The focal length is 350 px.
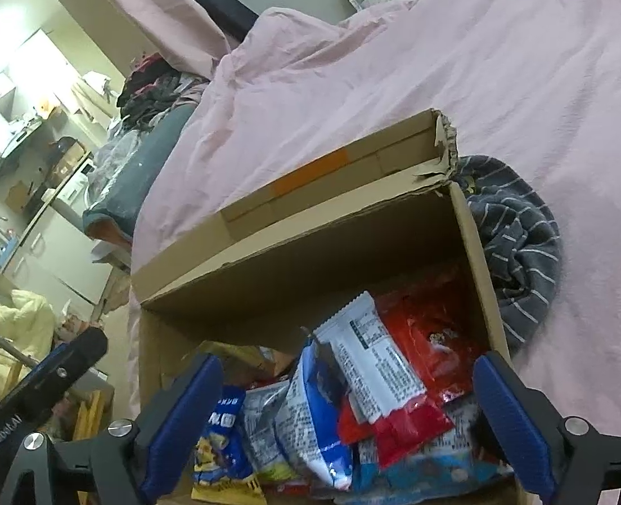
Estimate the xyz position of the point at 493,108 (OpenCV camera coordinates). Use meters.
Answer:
(0.230, -0.188, 0.375)

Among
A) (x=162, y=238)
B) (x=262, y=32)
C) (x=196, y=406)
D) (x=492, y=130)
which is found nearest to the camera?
(x=196, y=406)

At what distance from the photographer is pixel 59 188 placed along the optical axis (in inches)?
87.65

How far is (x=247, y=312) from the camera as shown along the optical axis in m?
0.33

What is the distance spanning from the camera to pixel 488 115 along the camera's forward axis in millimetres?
373

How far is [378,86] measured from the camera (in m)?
0.62

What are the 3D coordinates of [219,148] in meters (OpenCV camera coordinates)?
(-0.184, -0.204, 0.653)

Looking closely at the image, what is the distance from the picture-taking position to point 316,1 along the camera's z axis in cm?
122.5

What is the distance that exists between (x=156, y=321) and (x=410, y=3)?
3.439ft

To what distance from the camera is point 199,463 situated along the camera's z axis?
229mm

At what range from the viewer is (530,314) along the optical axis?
0.682 ft

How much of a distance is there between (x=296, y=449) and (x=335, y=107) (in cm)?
63.1

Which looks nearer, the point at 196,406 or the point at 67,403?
the point at 196,406

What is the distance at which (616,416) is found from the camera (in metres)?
0.14

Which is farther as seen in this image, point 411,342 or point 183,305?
point 183,305

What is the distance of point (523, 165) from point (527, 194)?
0.07m

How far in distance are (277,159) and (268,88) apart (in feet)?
1.10

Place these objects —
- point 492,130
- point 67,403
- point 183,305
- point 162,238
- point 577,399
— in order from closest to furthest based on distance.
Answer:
point 577,399, point 183,305, point 492,130, point 162,238, point 67,403

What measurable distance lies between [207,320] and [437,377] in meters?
0.24

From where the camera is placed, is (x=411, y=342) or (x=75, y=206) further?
(x=75, y=206)

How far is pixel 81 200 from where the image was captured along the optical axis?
2371 mm

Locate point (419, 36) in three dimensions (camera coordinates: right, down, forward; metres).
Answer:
(0.231, -0.490, 0.648)

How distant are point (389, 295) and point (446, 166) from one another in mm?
118
